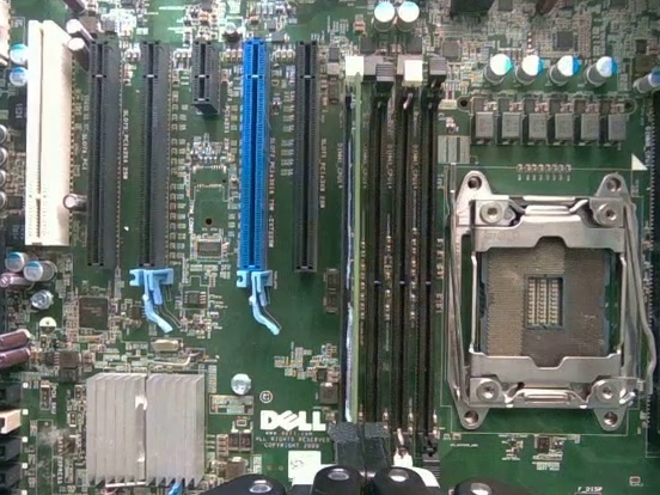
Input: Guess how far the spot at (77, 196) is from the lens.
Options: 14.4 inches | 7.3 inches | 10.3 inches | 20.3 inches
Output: 7.3 inches
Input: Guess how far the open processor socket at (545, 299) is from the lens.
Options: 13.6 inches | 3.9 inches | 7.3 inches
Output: 7.3 inches
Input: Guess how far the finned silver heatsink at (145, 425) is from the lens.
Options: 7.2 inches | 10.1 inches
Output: 7.2 inches
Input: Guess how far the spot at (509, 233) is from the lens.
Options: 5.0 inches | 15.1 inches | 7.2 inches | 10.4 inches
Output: 7.2 inches
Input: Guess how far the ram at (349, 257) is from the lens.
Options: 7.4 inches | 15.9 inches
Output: 7.4 inches
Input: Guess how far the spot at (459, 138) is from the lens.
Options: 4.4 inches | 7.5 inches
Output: 7.5 inches
